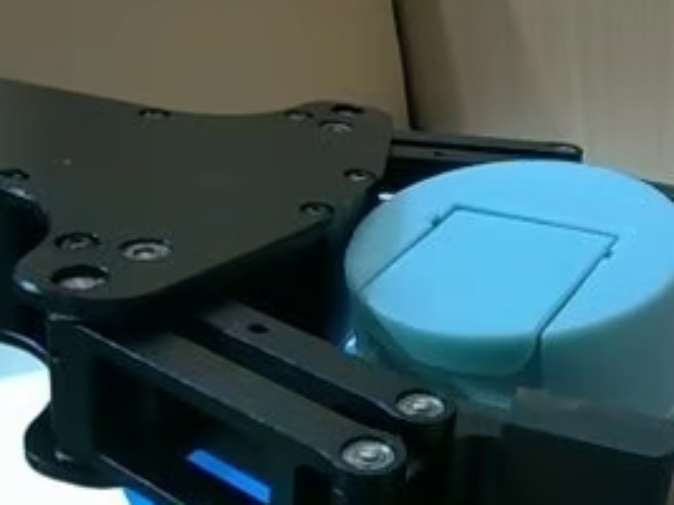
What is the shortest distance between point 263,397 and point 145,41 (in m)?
0.73

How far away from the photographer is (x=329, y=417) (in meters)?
0.11

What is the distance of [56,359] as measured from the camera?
0.12 metres

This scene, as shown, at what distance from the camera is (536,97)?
78.9 cm

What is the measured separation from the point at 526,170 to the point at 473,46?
718mm

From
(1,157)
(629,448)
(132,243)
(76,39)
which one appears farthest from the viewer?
(76,39)

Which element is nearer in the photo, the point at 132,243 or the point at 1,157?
the point at 132,243

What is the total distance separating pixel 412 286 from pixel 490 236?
0.01 metres

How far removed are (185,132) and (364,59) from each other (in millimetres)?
758

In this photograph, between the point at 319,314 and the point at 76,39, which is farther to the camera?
the point at 76,39

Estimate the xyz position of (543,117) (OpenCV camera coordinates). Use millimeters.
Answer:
(168, -109, 789)

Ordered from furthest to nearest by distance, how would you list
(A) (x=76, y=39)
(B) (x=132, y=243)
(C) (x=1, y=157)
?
(A) (x=76, y=39)
(C) (x=1, y=157)
(B) (x=132, y=243)

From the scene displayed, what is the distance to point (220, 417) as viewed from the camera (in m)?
0.11

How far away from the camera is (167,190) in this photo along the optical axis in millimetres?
144

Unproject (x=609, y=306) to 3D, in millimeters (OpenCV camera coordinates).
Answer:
(32, 6, 114)

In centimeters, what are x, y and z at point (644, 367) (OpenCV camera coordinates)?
(3.7, 1.4, 11.8)

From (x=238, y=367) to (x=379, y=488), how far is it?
2.2 centimetres

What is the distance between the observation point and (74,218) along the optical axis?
133 mm

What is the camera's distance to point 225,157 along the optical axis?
15.7 centimetres

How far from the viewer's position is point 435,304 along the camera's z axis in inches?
4.74

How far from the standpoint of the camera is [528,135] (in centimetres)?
81.5

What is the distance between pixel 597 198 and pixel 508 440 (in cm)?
3.9

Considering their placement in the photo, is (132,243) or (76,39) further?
(76,39)
